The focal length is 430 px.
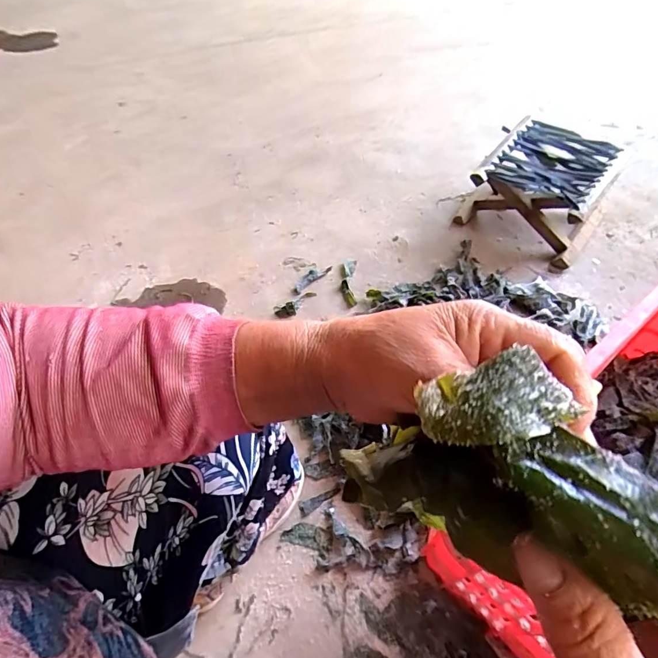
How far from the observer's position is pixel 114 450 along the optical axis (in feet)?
0.739

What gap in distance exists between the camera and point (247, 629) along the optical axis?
1.756 feet

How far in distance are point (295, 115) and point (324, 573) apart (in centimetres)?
117.4

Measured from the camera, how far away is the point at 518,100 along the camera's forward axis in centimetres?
131.6

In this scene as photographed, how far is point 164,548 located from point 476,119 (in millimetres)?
1313

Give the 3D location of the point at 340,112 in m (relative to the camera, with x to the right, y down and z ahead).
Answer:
(0.032, -0.623, 1.276)

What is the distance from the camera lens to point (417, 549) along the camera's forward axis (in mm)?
581

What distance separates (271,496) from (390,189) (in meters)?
0.788

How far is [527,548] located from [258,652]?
0.531m

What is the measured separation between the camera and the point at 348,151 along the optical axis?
1158mm

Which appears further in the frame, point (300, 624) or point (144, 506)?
point (300, 624)

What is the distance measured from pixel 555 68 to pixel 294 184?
1061 mm

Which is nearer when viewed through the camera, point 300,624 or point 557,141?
point 300,624

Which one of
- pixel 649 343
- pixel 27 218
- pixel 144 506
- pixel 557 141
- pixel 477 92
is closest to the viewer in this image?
pixel 144 506

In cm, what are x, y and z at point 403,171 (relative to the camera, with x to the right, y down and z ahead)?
(18.5, -39.3, 110.3)

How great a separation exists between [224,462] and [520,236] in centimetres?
92.5

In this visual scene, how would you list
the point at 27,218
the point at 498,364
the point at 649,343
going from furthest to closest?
the point at 27,218 → the point at 649,343 → the point at 498,364

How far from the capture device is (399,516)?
0.598 m

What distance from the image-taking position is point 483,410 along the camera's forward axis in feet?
0.405

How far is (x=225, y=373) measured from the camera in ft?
0.698

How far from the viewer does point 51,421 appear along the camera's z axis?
0.216 meters

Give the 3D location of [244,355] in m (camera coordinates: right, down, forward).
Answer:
(-0.042, 0.014, 0.212)

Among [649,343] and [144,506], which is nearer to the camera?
[144,506]
